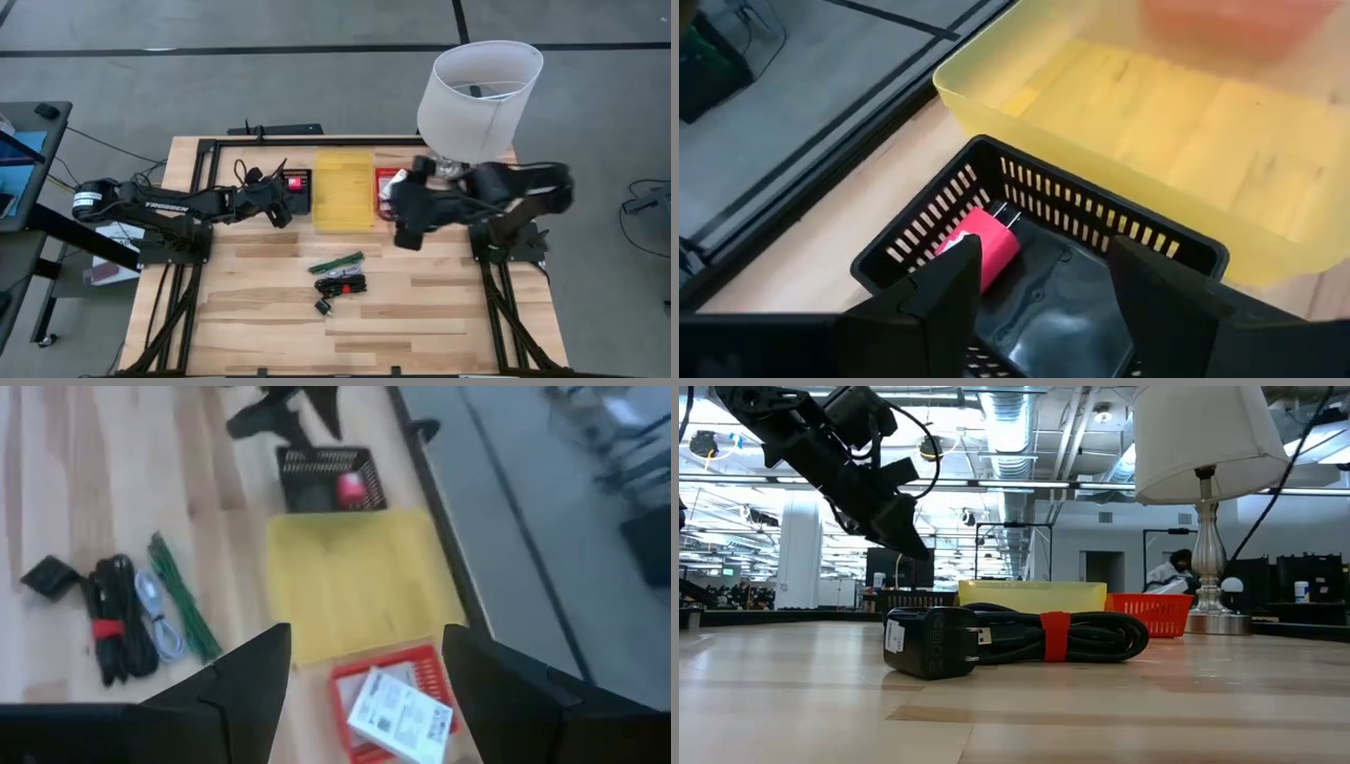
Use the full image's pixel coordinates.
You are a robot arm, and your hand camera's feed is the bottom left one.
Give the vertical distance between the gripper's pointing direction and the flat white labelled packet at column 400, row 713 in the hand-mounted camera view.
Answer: Around 0.241 m down, I think.
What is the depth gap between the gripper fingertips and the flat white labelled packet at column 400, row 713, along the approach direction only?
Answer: The flat white labelled packet at column 400, row 713 is 0.228 m ahead.
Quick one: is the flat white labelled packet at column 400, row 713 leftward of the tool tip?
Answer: no
